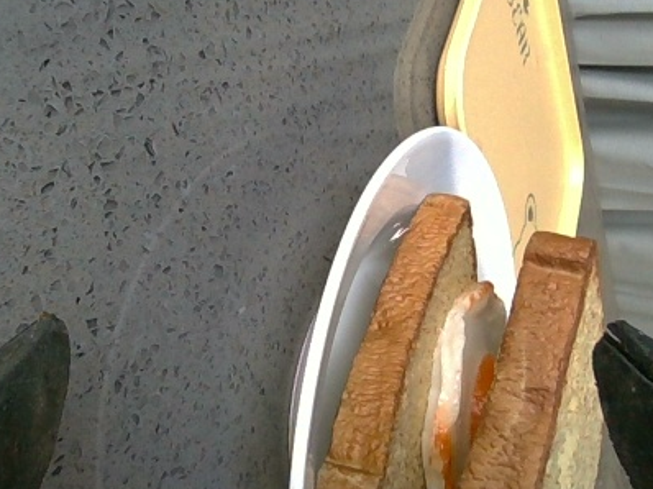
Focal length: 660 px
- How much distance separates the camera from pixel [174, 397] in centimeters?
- Approx. 16cm.
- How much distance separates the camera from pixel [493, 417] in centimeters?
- Approx. 18cm.
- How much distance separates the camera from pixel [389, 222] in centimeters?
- Approx. 21cm.
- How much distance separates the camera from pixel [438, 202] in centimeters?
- Approx. 23cm.
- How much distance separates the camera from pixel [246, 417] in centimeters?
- Approx. 18cm.
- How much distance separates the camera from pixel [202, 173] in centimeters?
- Approx. 16cm.
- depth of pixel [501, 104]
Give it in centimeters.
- Approx. 39cm.
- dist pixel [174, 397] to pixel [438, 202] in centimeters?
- Approx. 12cm.
